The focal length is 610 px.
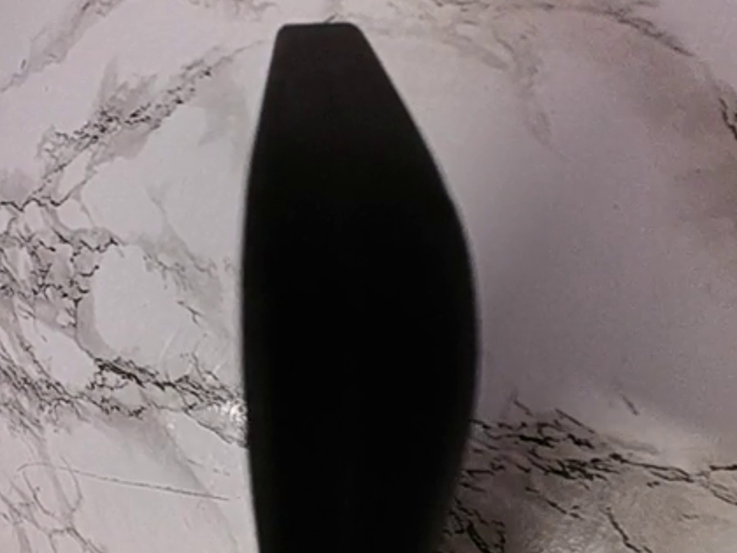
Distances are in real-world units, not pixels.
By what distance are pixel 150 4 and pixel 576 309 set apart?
173mm

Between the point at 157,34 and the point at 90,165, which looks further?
the point at 90,165

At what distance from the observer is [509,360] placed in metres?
0.132

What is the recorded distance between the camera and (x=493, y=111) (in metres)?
0.128

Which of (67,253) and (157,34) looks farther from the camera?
(67,253)

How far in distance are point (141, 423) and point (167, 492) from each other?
1.09 inches

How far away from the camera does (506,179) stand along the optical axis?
12.9 cm

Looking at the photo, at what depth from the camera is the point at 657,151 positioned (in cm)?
11.0

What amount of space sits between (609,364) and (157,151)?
0.154 metres

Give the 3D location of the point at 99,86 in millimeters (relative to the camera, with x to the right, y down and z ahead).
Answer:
(-104, -74, 211)

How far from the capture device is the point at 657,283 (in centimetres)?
11.3

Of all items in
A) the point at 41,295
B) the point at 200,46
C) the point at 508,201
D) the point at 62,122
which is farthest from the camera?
the point at 41,295

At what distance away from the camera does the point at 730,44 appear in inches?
3.89

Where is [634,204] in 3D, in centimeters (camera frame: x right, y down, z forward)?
(5.4, -1.4, 11.4)

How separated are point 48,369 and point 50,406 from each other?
0.064 ft

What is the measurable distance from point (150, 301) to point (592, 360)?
0.147 m

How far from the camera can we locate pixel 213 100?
176 mm

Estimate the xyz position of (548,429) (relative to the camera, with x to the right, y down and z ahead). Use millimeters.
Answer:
(40, 34, 128)

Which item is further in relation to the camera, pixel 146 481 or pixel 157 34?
pixel 146 481

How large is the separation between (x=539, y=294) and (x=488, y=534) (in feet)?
0.198

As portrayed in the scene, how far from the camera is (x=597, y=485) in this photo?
12.2 cm

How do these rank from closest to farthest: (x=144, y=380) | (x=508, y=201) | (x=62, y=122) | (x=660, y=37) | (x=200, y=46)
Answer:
(x=660, y=37) < (x=508, y=201) < (x=200, y=46) < (x=144, y=380) < (x=62, y=122)

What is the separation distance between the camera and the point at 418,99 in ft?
0.453
